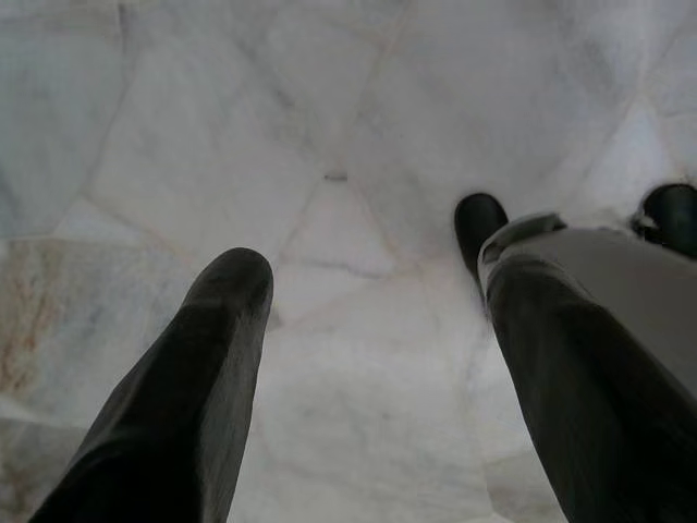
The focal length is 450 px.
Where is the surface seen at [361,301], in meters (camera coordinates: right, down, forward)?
(0.017, 0.064, 0.625)

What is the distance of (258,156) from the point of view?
1.994ft

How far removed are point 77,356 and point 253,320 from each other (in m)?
0.759

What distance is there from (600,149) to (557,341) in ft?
1.928

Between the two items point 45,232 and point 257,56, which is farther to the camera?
point 45,232

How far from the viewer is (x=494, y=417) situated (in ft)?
2.062

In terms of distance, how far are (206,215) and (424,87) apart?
35.0 centimetres

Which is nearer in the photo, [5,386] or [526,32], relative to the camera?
[526,32]

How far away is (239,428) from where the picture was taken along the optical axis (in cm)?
7.4

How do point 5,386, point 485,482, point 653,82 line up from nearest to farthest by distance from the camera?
point 653,82
point 485,482
point 5,386

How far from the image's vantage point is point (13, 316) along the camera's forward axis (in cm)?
69.7

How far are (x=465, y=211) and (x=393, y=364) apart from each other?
241mm

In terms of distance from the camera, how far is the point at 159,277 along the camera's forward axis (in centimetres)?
65.7

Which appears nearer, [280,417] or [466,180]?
[466,180]

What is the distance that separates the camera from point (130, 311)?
673 millimetres

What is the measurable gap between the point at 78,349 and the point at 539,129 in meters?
0.763

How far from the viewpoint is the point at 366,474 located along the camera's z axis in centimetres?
66.8

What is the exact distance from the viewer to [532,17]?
542mm

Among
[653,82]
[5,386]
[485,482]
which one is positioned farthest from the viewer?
[5,386]

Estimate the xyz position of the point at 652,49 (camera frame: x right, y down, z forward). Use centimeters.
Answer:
(37.8, -25.7, 53.5)

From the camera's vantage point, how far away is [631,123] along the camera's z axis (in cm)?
54.9

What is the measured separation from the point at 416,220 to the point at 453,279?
0.319 ft

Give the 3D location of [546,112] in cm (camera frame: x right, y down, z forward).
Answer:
(25.4, -18.6, 55.8)
